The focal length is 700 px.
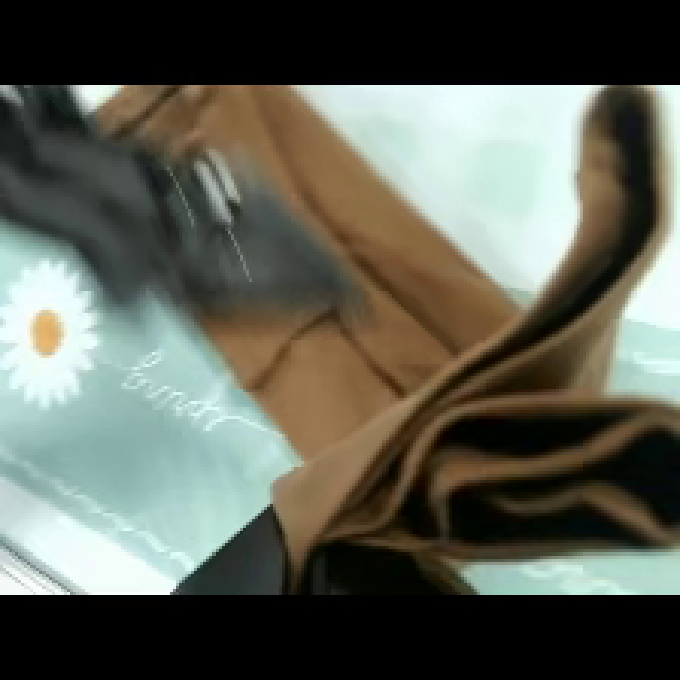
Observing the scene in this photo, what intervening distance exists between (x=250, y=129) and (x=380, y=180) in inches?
4.09

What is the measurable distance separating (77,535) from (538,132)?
1.485 ft

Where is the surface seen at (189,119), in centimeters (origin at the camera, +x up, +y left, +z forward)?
(18.5, 7.6, 49.9)

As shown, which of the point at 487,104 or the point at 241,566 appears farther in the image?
the point at 487,104

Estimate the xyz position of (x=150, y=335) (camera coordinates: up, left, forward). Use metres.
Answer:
(0.032, 0.110, 0.530)

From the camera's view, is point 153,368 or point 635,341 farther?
point 153,368

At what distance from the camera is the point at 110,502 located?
55.5cm

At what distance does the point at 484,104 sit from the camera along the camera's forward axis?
40.6cm

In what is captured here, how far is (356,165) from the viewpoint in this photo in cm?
44.3

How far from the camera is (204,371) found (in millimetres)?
503

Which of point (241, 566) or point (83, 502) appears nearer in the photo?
point (241, 566)

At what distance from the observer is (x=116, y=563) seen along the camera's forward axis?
21.68 inches

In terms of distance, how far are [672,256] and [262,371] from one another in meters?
0.249

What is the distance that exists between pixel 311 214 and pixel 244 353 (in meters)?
0.104

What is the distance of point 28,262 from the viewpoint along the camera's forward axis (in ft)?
1.970

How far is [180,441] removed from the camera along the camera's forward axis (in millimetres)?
518

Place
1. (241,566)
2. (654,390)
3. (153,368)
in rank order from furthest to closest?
1. (153,368)
2. (654,390)
3. (241,566)

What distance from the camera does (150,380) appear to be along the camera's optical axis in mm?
531

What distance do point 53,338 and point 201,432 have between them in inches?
6.81

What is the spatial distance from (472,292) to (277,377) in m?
0.140

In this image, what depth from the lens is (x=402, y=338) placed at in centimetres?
42.5

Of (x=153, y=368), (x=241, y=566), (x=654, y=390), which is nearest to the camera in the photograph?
(x=241, y=566)

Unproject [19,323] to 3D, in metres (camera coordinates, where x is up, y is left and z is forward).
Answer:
(0.047, 0.239, 0.604)
